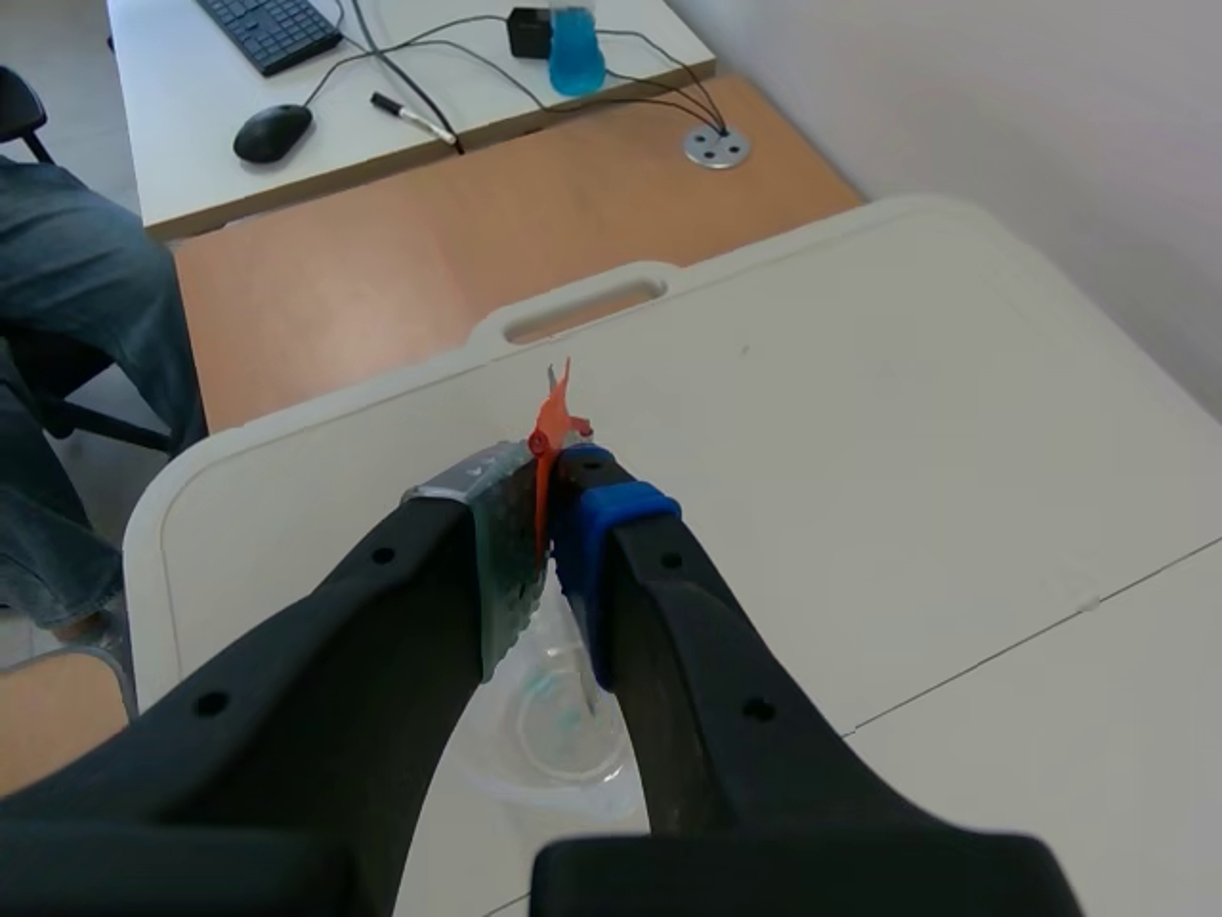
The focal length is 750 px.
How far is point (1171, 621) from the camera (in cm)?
33.7
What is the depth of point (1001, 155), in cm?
61.6
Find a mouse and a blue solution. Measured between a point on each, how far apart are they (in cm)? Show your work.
Mouse: at (273, 128), depth ~ 83.4 cm
Blue solution: at (575, 65), depth ~ 87.3 cm
Difference across the image ~ 35.0 cm
Depth difference = 87.3 - 83.4 = 3.9 cm
Total distance = sqrt(difference across the image**2 + depth difference**2) = sqrt(35.0**2 + 3.9**2) = 35.2 cm
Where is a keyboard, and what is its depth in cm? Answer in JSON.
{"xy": [277, 33], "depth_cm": 94.5}
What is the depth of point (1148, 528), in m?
0.360
